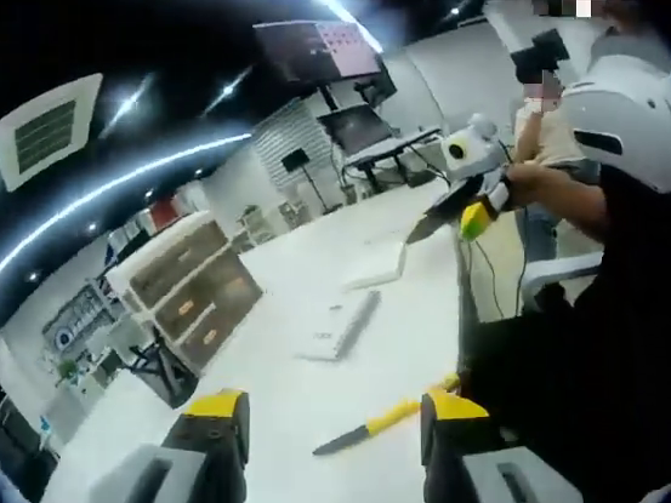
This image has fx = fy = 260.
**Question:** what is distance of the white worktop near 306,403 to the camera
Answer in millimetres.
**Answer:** 221 millimetres

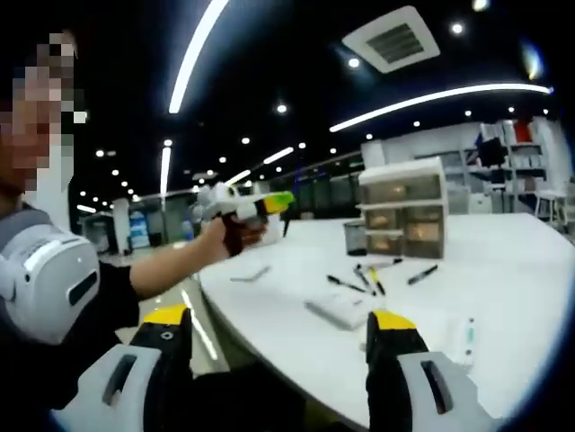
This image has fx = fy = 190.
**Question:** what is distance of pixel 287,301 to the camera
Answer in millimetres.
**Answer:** 340 millimetres

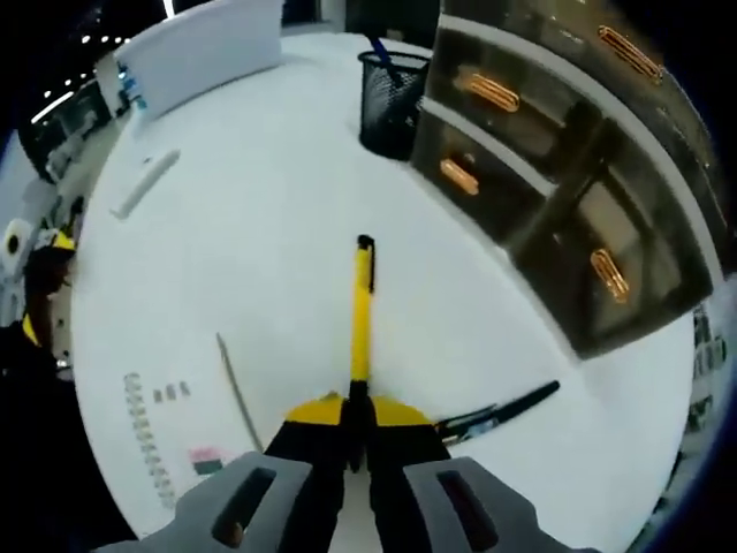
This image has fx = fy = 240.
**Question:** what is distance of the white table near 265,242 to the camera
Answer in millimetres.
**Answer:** 164 millimetres

